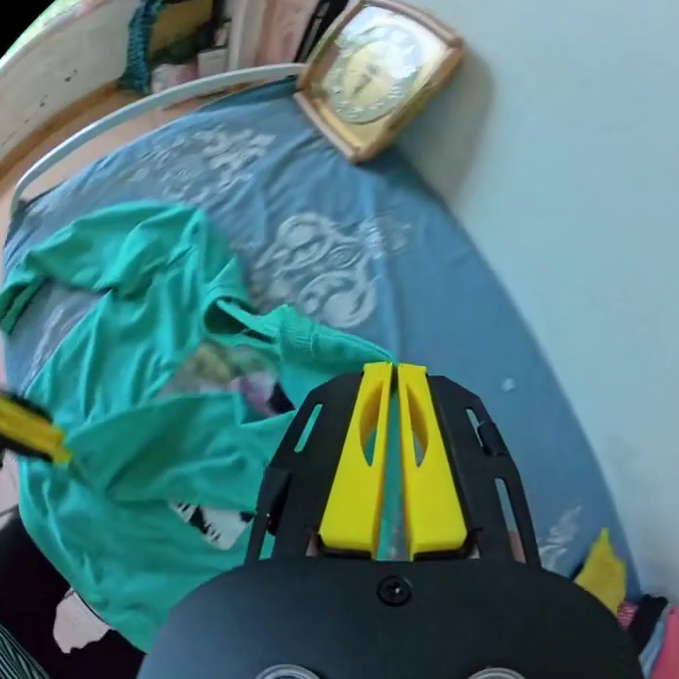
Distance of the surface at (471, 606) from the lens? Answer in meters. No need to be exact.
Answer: 0.03
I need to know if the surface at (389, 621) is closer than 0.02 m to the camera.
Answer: No
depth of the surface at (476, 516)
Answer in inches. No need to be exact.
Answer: 2
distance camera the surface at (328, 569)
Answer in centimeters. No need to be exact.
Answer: 4
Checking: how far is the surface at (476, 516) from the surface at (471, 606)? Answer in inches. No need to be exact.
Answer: 1
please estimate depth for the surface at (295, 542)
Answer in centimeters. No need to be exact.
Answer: 5
